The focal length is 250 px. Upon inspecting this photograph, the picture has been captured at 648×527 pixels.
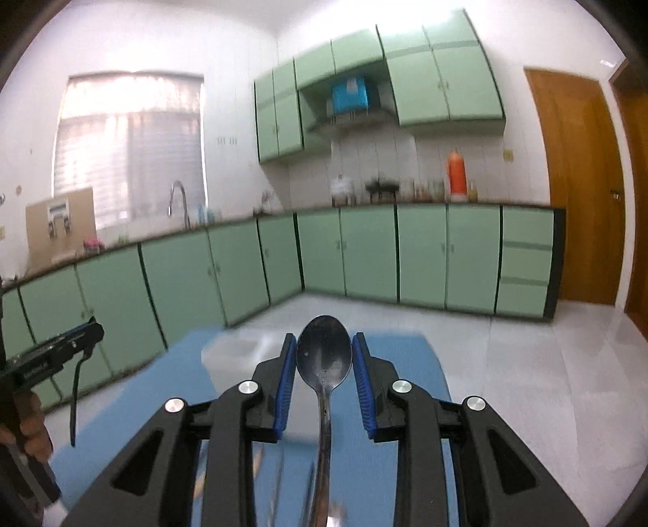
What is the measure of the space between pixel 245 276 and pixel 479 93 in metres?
2.130

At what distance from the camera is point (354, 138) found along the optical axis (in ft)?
7.062

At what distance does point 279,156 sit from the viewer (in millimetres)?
2238

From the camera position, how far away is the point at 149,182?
1.514 metres

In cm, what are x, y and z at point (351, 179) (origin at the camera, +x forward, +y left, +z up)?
(231.4, -27.5, 95.6)

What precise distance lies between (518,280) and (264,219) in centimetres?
189.1

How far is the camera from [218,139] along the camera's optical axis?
6.455 ft

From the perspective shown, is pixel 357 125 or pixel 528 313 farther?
pixel 357 125

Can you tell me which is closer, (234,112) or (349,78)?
(349,78)

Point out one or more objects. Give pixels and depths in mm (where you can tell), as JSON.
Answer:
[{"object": "metal spoon", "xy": [324, 356], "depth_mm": 110}, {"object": "white utensil holder", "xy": [232, 356]}]

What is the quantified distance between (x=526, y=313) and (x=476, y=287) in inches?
16.29

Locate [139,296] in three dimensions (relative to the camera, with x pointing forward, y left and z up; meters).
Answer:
(1.161, 1.074, -0.114)

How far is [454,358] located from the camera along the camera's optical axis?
1116 millimetres

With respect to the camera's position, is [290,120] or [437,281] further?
[290,120]

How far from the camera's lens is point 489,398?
790mm

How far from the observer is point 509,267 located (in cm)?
123.7

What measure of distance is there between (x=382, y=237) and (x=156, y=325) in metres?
1.629

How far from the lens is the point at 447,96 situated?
119.3cm
